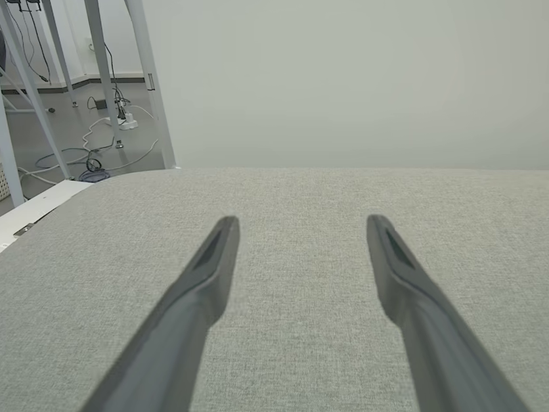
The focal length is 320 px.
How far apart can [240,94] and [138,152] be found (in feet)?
3.600

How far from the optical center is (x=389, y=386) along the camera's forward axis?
19.9 cm

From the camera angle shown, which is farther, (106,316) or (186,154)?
(186,154)

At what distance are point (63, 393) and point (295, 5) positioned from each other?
25.12 inches

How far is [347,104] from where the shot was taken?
2.168ft

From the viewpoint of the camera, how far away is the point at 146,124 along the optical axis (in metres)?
1.938

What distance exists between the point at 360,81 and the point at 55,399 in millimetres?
651

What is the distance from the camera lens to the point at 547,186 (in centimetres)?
39.9

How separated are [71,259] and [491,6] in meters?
0.753

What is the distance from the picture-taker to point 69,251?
0.340 metres

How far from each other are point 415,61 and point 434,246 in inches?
18.06

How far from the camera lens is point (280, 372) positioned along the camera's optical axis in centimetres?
21.2

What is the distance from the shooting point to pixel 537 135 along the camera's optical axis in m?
0.650

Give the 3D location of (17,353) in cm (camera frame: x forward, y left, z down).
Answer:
(23.7, 19.0, 10.9)

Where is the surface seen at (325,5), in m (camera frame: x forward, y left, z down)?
(0.572, -0.094, -0.366)

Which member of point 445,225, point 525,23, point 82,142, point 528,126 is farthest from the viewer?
point 82,142

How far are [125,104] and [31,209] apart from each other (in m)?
1.622

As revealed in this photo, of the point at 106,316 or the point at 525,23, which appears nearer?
the point at 106,316

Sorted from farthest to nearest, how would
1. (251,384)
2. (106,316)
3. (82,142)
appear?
1. (82,142)
2. (106,316)
3. (251,384)

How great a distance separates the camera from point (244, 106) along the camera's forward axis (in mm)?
690

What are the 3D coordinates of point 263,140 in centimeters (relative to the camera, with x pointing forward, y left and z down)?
(72.6, 2.4, -14.8)

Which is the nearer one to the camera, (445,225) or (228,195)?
(445,225)

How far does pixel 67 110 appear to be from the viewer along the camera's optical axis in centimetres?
228.3
